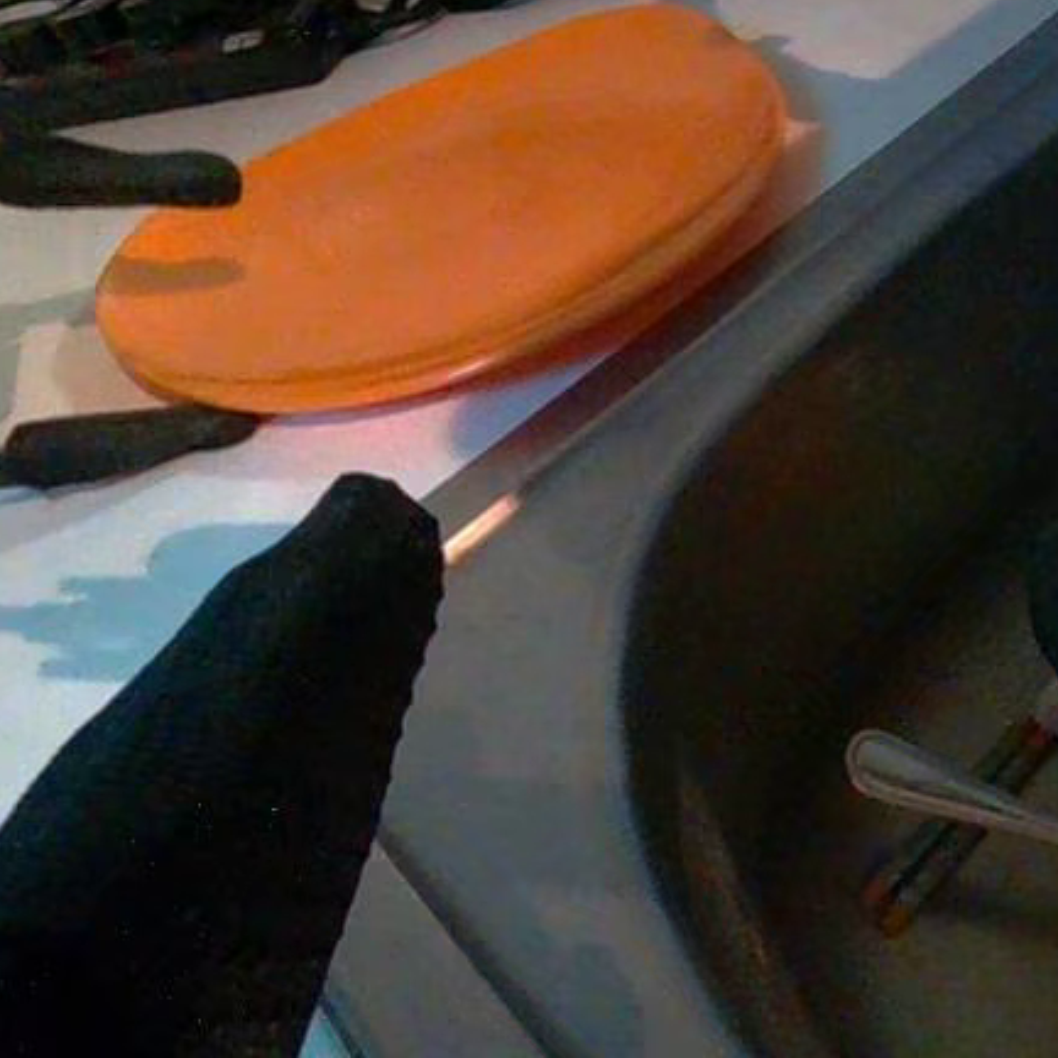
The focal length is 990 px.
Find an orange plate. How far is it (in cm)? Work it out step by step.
Pixel: (456, 226)
Opposite edges: (139, 376), (775, 83)
Size in pixels = √((775 − 139)² + (376 − 83)²) = 700 px
True size ≈ 22.0 cm
Distance = focal length × true size / size in pixels = 990 × 22.0 / 700 = 31.1 cm
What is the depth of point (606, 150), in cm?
31.7
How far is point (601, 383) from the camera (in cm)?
24.4
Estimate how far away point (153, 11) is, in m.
0.47
